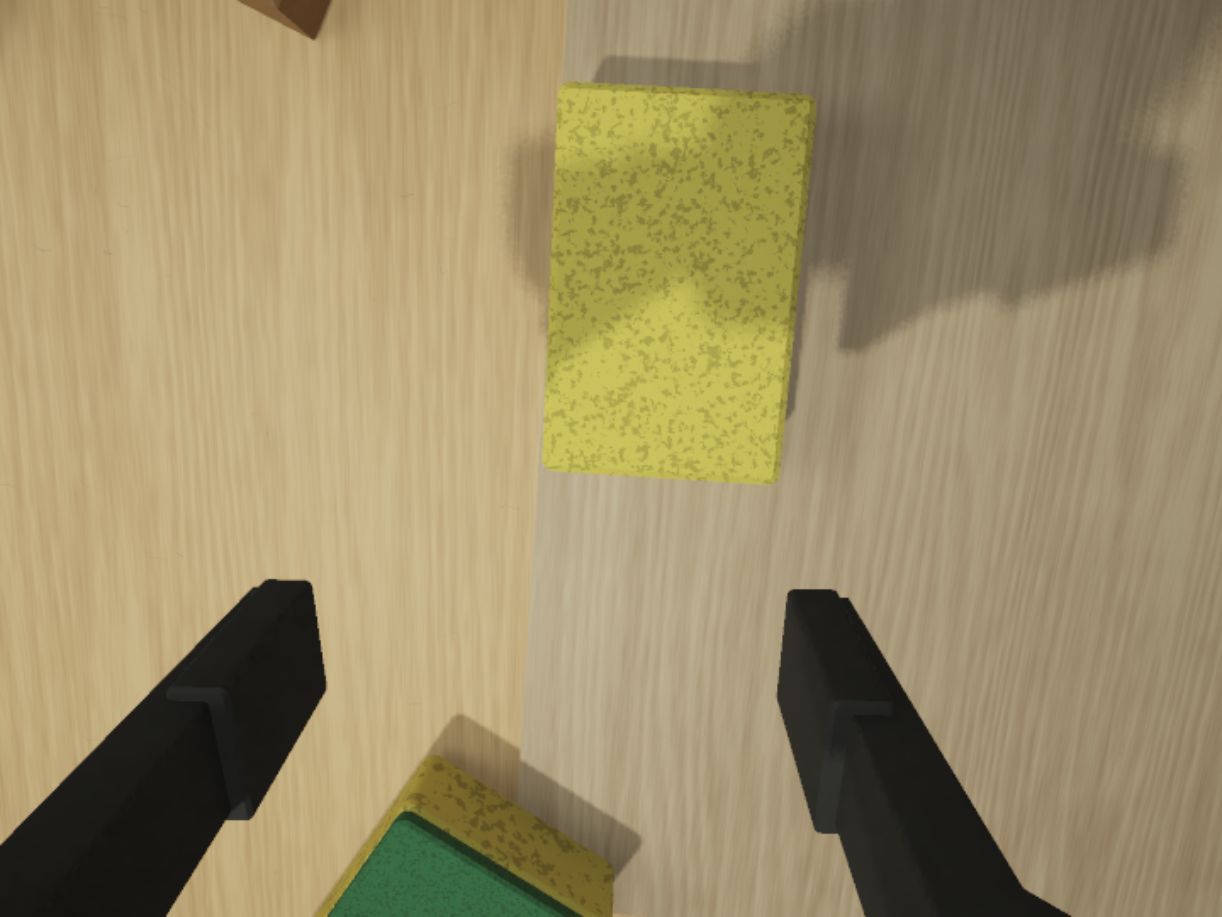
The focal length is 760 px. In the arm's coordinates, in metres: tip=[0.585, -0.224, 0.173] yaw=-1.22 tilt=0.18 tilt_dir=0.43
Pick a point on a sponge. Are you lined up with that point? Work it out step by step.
Sponge: at (674, 279)
Where the gripper would land: (593, 477)
Offset right in the picture ≈ 0.020 m
Offset up in the picture ≈ 0.055 m
Picture right, in the arm's axes = (cos(yaw), sin(yaw)) = (cos(-1.22), sin(-1.22)) = (0.344, -0.939)
Picture up, in the arm's axes = (-sin(yaw), cos(yaw)) = (0.939, 0.344)
Move = offset right * picture right + offset up * picture up = 0.020 * (0.344, -0.939) + 0.055 * (0.939, 0.344) = (0.059, 0.000) m
Target = tip + move = (0.585, -0.224) + (0.059, 0.000) = (0.644, -0.224) m
Length of the move = sqrt(0.059^2 + 0.000^2) = 0.059 m
Lined up (within 0.02 m)? 0.059 >= 0.02, so no
